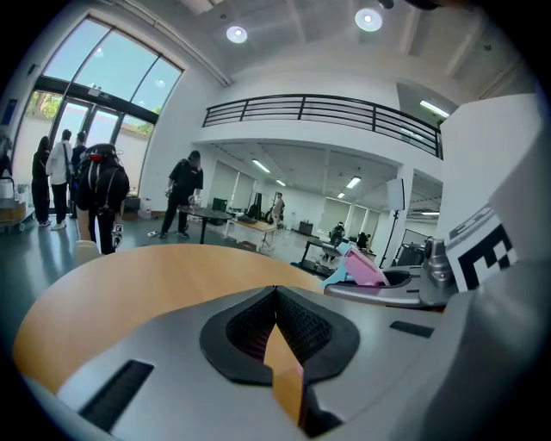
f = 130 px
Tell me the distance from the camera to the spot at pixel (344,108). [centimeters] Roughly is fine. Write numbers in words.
one hundred seventy-four centimetres
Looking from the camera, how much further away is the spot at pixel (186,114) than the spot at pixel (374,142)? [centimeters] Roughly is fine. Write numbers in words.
eighty-three centimetres
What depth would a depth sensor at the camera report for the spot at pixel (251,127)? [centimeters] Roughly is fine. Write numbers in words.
two hundred twenty-one centimetres
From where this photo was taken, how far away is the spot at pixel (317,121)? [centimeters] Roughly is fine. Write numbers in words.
one hundred eighty centimetres
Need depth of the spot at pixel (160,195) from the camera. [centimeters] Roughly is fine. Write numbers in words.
two hundred fifty-six centimetres
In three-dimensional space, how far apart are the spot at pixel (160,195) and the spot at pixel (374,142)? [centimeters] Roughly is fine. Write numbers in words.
four hundred fifty-one centimetres
